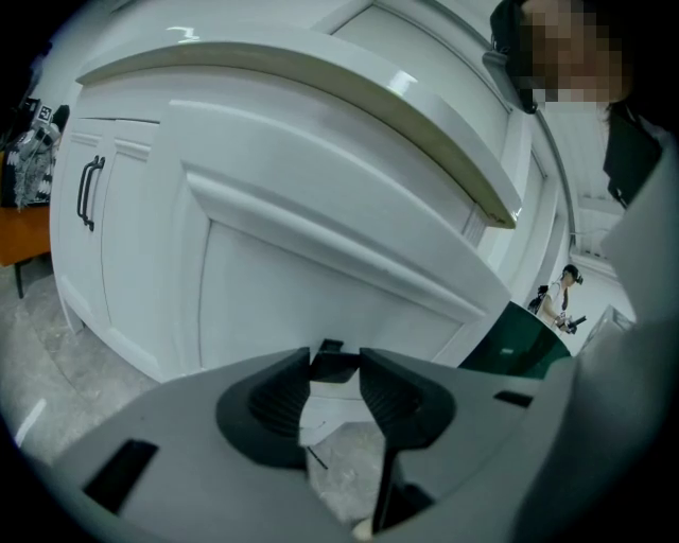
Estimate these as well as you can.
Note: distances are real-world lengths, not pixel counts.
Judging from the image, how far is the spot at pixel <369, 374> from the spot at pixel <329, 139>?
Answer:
0.204 m
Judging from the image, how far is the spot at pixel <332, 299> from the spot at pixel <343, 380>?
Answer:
0.057 m
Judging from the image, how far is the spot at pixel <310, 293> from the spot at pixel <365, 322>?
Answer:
0.050 m
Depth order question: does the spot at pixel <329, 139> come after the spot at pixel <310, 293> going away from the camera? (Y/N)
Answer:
Y
